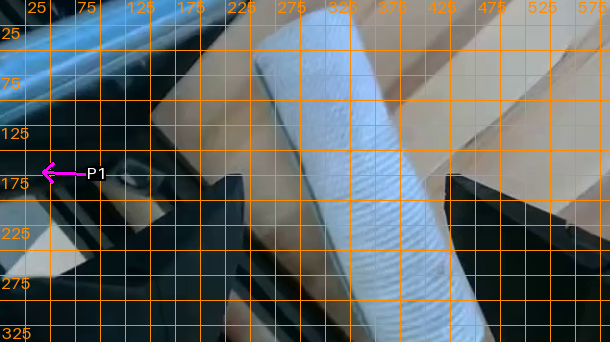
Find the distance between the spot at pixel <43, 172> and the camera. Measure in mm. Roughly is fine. 162
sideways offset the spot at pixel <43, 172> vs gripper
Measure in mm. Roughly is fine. left by 119
